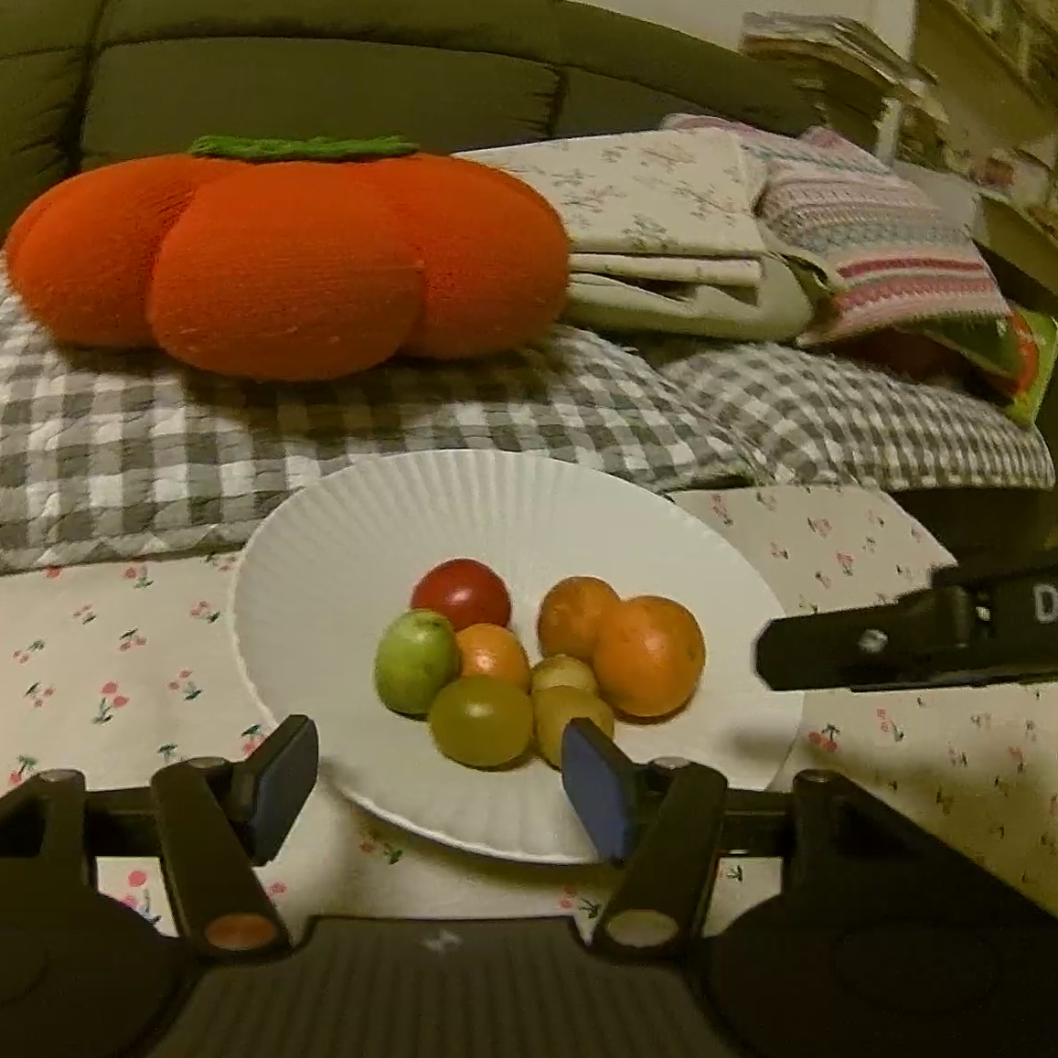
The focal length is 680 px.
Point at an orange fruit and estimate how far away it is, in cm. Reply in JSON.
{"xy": [649, 656], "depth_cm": 21.8}
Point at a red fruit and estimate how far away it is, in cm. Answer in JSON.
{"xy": [461, 589], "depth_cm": 25.3}
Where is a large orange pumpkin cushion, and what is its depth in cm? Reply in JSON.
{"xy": [283, 267], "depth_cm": 27.0}
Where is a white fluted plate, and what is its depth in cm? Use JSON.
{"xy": [329, 569], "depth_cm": 26.3}
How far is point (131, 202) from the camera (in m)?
0.271
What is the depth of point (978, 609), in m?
0.105
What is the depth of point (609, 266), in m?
0.511
